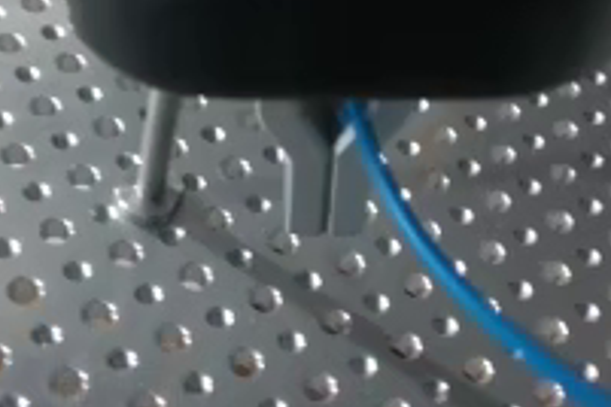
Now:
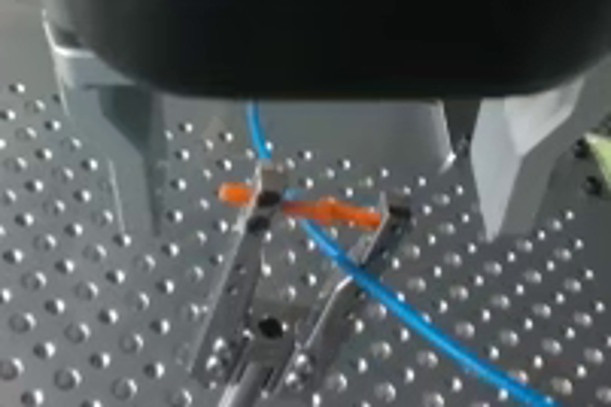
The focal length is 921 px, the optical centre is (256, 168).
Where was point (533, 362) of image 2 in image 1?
out of view
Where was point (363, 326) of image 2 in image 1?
hidden
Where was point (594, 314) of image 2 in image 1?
out of view
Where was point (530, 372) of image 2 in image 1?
out of view
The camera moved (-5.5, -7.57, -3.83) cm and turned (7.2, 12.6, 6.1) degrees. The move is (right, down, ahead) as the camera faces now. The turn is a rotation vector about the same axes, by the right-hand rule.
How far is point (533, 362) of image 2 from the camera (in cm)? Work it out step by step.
In image 1: out of view, so can't triangulate
Depth by eye ≈ 39.4 cm
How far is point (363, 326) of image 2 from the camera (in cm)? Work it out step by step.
In image 1: hidden, so can't triangulate
Depth by eye ≈ 38.0 cm
